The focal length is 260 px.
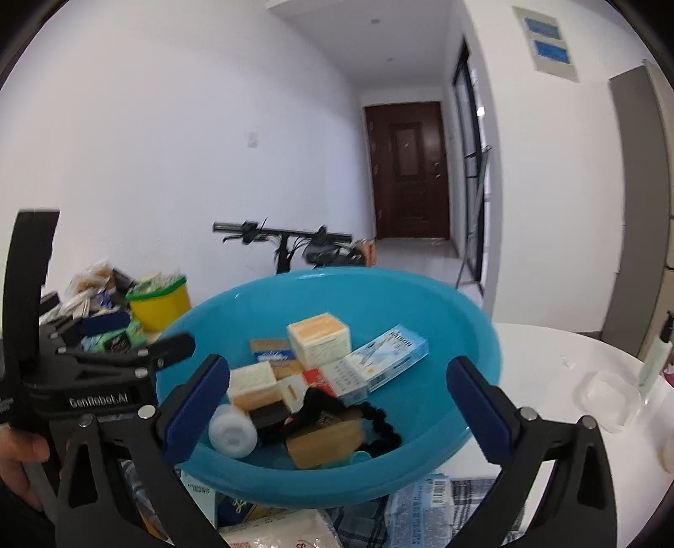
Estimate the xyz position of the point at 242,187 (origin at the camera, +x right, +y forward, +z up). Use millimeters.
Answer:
(-459, 1159, 464)

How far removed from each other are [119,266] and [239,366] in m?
0.635

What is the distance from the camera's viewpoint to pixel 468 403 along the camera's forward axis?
8.2 centimetres

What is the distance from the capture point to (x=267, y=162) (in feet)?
4.379

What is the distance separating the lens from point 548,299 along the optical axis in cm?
114.5

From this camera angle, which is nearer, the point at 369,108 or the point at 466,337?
the point at 466,337

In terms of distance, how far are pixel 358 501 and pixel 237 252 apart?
1.206 metres

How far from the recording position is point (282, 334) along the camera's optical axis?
1.210 ft

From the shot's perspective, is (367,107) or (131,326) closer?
(131,326)

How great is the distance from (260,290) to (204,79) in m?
1.098

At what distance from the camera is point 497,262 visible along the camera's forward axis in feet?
4.112

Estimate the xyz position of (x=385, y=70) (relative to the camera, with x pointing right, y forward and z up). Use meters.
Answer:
(0.637, 2.487, 2.742)

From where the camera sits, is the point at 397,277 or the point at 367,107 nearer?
the point at 397,277

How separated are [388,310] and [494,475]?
24.9cm

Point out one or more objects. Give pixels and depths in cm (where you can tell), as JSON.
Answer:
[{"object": "clear plastic box", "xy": [607, 398]}, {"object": "orange soap case", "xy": [324, 441], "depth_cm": 17.1}, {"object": "black hair tie", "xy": [378, 421]}, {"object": "big blue basin", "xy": [463, 328], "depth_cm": 23.0}, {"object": "white bottle", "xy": [231, 432], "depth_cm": 17.3}]

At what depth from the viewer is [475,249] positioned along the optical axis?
226.8 cm

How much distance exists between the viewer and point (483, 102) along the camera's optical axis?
1.050 metres

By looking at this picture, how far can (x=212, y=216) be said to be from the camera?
3.262ft
